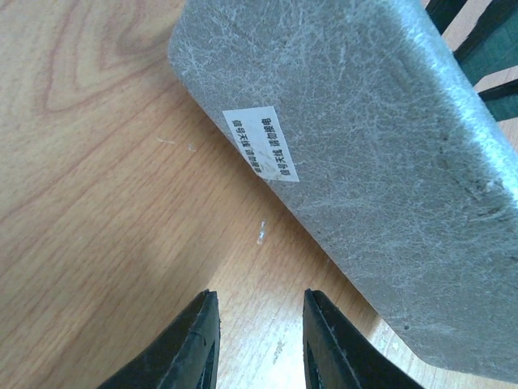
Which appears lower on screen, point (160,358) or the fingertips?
Point (160,358)
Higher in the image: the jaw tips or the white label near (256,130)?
The white label near (256,130)
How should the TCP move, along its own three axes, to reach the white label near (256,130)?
Left 0.1 in, then up 2.0 in, then forward 0.8 in
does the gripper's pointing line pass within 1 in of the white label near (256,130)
No
